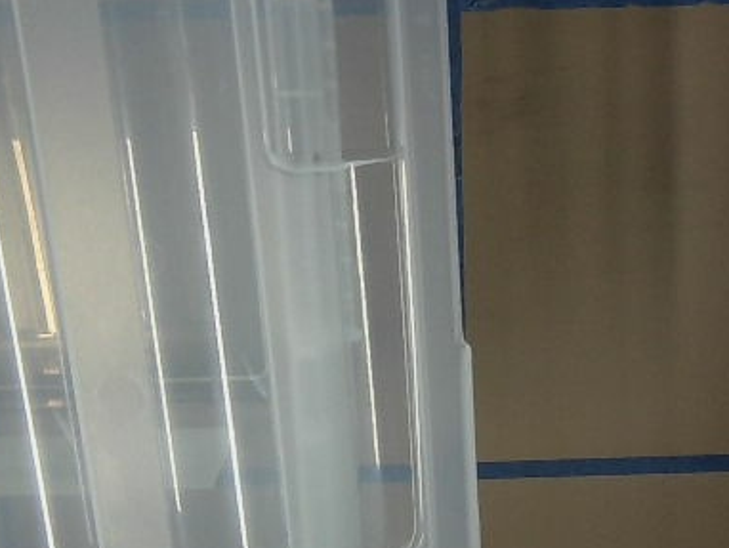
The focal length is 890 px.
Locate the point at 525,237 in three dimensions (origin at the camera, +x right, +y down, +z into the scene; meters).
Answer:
(0.081, -0.018, 0.440)

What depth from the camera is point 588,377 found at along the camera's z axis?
45.4cm

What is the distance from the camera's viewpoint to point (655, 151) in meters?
0.43

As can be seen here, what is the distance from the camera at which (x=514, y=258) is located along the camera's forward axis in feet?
1.45

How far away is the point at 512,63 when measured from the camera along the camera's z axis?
0.42 metres

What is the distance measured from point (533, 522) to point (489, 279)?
138mm

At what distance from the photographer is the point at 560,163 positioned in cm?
43.2

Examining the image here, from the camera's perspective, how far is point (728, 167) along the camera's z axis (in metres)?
0.43

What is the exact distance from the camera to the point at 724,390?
0.45m

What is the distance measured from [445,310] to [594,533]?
235 millimetres

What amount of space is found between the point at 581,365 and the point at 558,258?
0.06 m

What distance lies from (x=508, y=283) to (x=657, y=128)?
10.5 cm

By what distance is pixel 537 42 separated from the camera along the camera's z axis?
0.42 meters

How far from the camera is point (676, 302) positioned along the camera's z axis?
1.453 feet

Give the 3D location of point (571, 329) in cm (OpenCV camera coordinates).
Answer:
(10.6, 2.8, 44.9)

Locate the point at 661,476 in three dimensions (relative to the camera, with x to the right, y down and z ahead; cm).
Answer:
(15.9, 10.9, 46.4)

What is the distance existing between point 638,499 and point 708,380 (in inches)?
2.97
